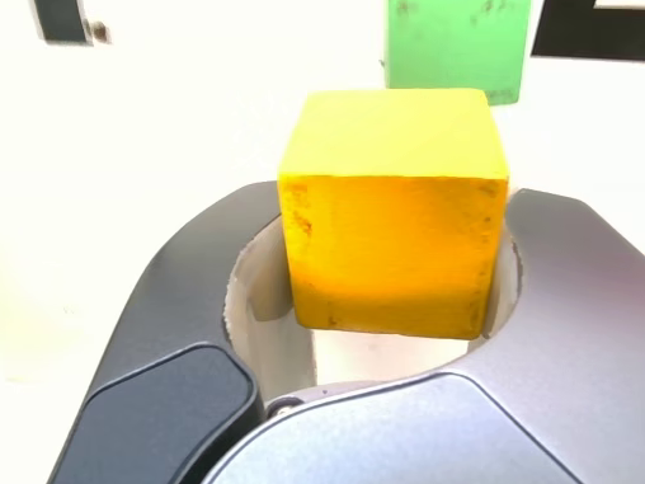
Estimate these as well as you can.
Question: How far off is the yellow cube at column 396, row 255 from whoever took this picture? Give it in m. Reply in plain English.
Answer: The yellow cube at column 396, row 255 has a depth from the camera of 0.090 meters.

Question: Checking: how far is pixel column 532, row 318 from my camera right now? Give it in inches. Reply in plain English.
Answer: Pixel column 532, row 318 lies at roughly 2.8 inches from the camera.

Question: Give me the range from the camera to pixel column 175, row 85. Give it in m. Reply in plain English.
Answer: Pixel column 175, row 85 has a depth from the camera of 0.197 meters.

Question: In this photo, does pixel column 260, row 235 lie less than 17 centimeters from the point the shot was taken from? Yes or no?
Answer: Yes

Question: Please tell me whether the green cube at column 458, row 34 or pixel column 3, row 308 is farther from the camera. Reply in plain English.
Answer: Given the green cube at column 458, row 34 and pixel column 3, row 308, the farther one from the lens is pixel column 3, row 308.

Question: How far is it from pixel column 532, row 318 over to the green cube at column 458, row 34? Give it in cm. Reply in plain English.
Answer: The distance from pixel column 532, row 318 to the green cube at column 458, row 34 is 10.3 centimeters.

